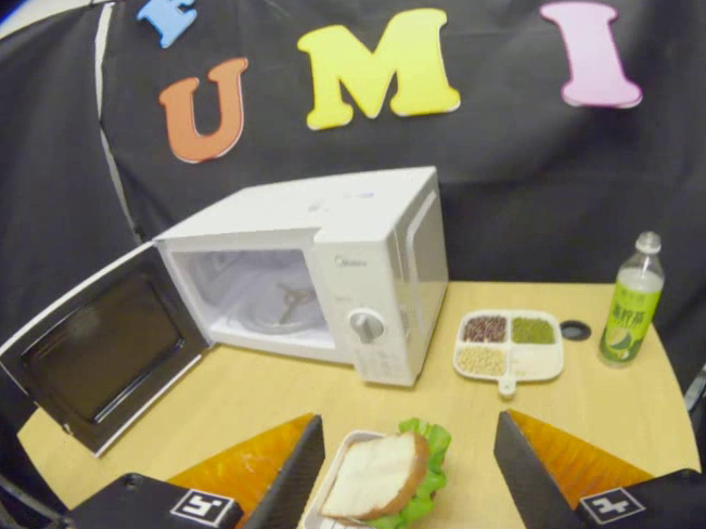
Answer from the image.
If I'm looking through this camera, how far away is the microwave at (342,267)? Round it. 37 centimeters
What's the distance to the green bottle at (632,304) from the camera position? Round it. 32 centimeters
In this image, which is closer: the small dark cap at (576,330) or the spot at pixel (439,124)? the small dark cap at (576,330)
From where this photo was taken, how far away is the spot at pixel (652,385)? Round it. 31 centimeters
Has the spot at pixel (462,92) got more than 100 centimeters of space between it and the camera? no
